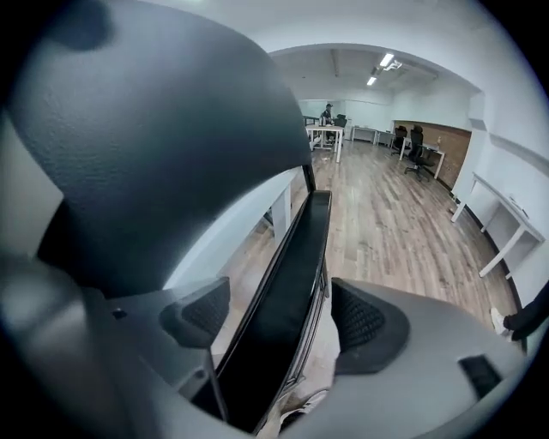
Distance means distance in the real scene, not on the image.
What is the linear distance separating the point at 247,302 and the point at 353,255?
2.795 feet

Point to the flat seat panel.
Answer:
(295, 266)

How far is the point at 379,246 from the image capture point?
0.941m

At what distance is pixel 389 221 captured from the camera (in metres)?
1.153

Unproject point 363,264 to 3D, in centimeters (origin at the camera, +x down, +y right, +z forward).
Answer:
(36.5, 65.9, 84.0)

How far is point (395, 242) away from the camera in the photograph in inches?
37.14

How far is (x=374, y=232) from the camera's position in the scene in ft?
3.503

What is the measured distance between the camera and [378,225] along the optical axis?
3.733 ft

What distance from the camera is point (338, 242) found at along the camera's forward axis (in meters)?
1.029

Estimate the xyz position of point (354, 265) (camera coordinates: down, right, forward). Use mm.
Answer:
(365, 584, 845)

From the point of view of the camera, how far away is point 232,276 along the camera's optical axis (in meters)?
0.908

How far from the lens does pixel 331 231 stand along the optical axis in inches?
44.38

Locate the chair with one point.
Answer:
(154,145)
